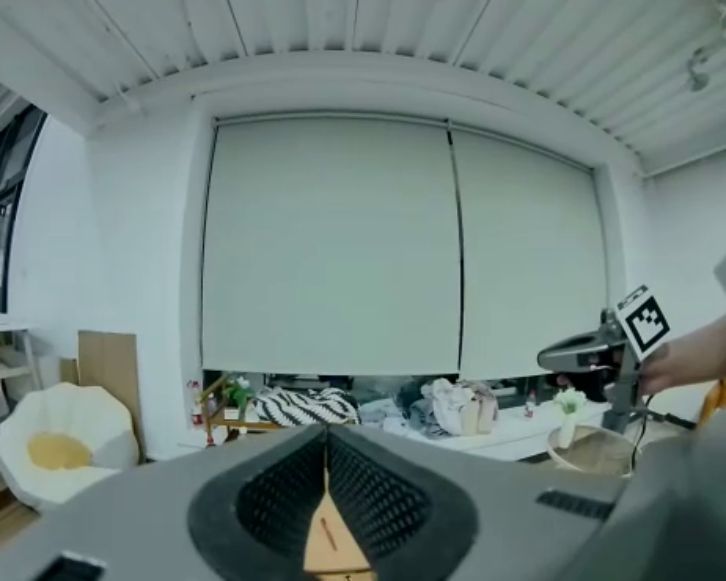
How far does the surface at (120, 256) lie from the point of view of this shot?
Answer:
Approximately 1.11 m.
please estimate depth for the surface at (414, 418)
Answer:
The surface at (414, 418) sits about 1.52 m away.
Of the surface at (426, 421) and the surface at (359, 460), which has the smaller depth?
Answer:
Should be the surface at (359, 460).
